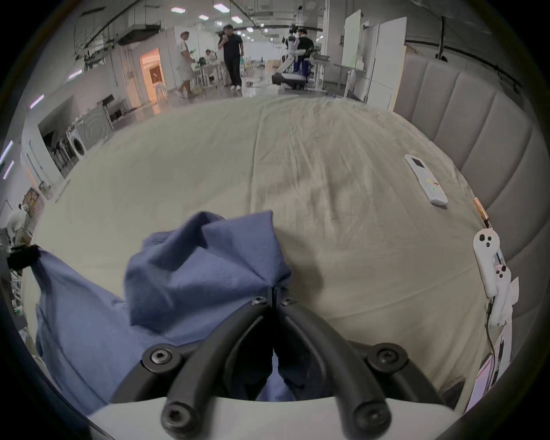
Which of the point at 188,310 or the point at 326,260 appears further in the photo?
the point at 326,260

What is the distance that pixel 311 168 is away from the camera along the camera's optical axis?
0.783ft

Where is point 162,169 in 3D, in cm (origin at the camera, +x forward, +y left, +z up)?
(25.2, 21.3, 9.6)

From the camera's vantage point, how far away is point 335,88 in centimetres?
308.2

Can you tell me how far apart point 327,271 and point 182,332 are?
15.0 cm

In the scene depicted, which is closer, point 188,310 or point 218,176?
point 188,310

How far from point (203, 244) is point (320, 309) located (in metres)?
0.128

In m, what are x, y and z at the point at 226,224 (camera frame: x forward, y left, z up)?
(0.139, 0.043, -0.003)

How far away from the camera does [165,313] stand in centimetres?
11.3

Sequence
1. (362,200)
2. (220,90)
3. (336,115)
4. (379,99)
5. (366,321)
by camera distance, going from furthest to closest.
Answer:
(220,90), (379,99), (336,115), (362,200), (366,321)

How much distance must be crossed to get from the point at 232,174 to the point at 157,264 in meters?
0.161

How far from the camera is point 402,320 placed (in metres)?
0.111

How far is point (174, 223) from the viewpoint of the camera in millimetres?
182

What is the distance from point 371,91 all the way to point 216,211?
10.809 ft

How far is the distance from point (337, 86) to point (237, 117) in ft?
15.449

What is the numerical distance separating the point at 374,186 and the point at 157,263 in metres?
0.294

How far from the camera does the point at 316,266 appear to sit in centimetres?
15.2

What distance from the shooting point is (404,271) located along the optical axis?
142 mm

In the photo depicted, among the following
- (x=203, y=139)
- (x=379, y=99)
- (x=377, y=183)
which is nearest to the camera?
(x=377, y=183)

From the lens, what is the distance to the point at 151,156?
29.1cm

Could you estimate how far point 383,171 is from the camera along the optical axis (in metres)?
0.240

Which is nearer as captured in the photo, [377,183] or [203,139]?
[377,183]

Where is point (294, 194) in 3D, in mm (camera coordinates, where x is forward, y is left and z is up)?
(206, -25, 33)
